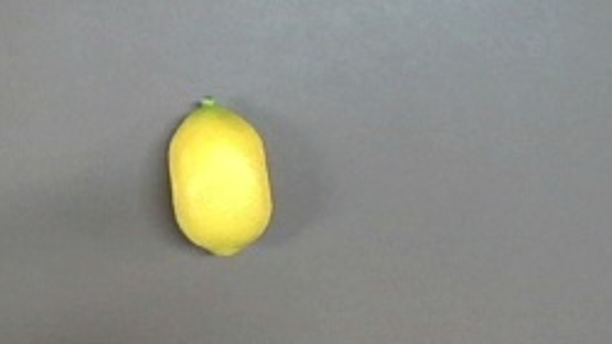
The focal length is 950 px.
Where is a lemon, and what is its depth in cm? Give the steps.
Location: (219, 180)
Opposite edges: (209, 98), (229, 254)
Size in the image = sqrt((229 - 209)**2 + (254 - 98)**2) = 157 px
True size ~ 9.3 cm
Depth = focal length * true size / size in the image = 950 * 9.3 / 157 = 56.3 cm
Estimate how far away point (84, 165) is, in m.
0.595
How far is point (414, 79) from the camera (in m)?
0.583
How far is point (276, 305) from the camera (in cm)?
61.0
